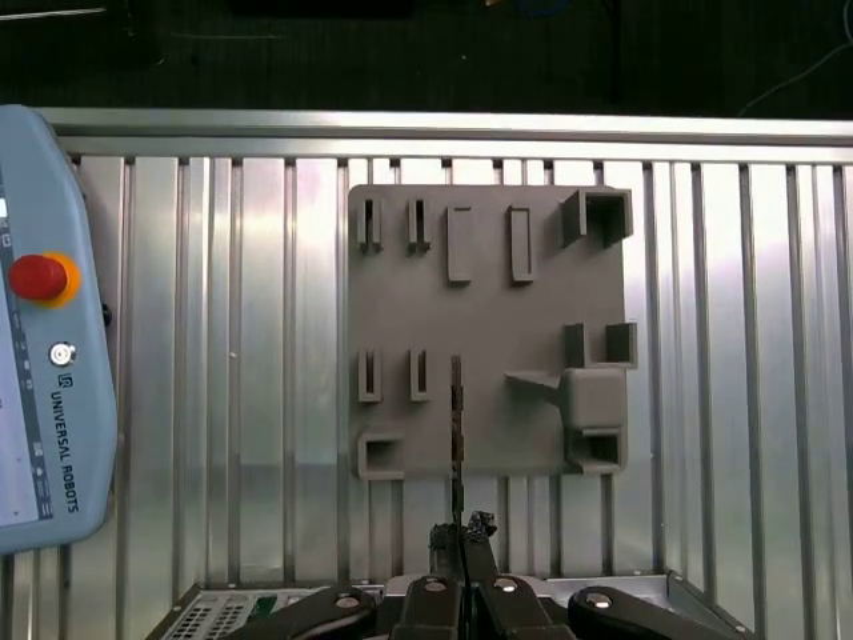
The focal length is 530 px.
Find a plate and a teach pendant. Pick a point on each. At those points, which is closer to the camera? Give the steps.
Plate: at (481, 332), depth ≈ 39.1 cm
Teach pendant: at (40, 347), depth ≈ 34.3 cm
Compare the depths: 34.3 < 39.1
Closer: teach pendant
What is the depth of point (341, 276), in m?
0.393
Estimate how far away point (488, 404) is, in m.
0.390
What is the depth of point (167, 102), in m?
1.176
